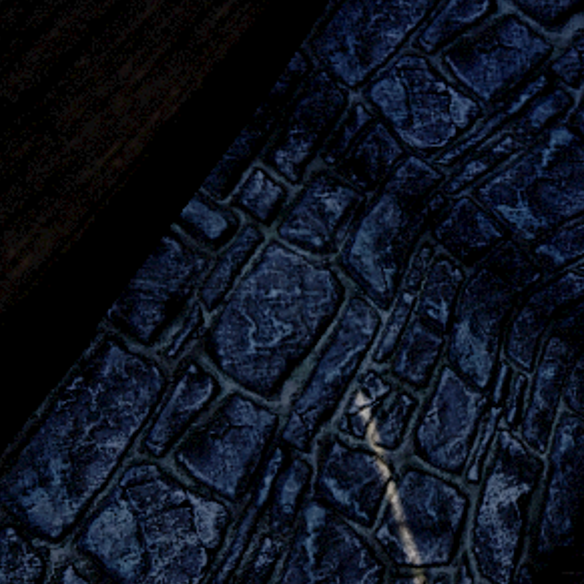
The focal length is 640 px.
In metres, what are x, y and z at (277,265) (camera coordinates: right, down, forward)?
(-0.08, -0.21, 5.38)

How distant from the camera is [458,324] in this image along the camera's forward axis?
236 inches

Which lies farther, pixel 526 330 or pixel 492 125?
pixel 526 330

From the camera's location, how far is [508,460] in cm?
563

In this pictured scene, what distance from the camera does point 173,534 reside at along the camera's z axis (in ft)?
14.0

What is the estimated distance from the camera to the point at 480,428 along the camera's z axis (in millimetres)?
5633

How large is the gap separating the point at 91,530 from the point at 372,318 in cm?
272

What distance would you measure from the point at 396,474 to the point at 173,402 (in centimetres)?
186

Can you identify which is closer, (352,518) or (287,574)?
(287,574)

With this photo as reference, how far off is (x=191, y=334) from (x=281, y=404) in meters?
0.85

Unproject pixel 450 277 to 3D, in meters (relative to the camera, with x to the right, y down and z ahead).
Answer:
(1.58, -0.13, 6.17)

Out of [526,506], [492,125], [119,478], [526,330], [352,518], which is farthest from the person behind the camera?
[526,330]

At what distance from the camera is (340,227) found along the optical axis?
5.81 metres

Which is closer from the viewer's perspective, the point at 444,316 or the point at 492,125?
the point at 492,125

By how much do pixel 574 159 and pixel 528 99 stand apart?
0.66 metres

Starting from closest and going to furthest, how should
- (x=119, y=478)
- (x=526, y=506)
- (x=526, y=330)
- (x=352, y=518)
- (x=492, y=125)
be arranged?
(x=119, y=478) → (x=352, y=518) → (x=492, y=125) → (x=526, y=506) → (x=526, y=330)

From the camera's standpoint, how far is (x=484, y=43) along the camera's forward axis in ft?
15.3

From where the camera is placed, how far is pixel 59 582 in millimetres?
3917

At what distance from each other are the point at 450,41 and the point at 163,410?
11.2 feet

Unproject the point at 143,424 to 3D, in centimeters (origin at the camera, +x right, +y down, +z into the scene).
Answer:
(-95, 89, 445)

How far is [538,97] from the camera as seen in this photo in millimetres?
4789

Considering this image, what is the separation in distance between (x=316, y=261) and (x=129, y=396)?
1922 millimetres

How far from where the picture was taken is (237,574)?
4313mm
